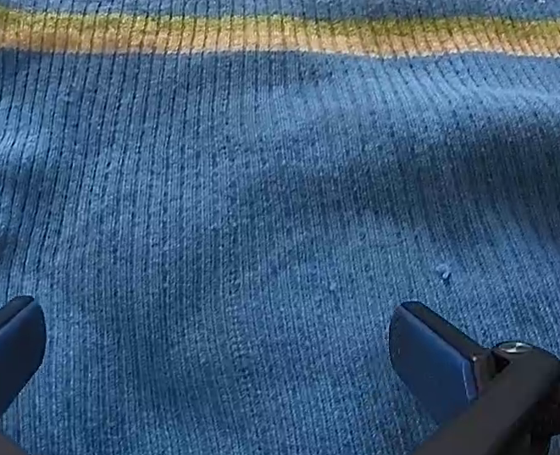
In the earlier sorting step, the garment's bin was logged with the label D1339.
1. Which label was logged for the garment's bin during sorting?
The bin was logged with the label D1339.
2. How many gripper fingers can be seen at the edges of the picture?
Two gripper fingers can be seen, one on each side.
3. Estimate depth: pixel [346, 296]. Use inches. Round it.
About 8 inches
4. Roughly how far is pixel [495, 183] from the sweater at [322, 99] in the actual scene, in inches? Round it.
About 3 inches
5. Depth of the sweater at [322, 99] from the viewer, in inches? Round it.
About 10 inches
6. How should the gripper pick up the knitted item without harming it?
Pinch a fold of it gently and lift slowly so the stitches don't snag or stretch.
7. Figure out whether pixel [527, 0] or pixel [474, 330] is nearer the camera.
Pixel [474, 330]
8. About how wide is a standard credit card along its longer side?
A standard credit card is about 8.6 centimetres along its longer side.
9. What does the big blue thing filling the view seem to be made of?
It seems to be made of ribbed knit fabric, perhaps wool or cotton yarn.
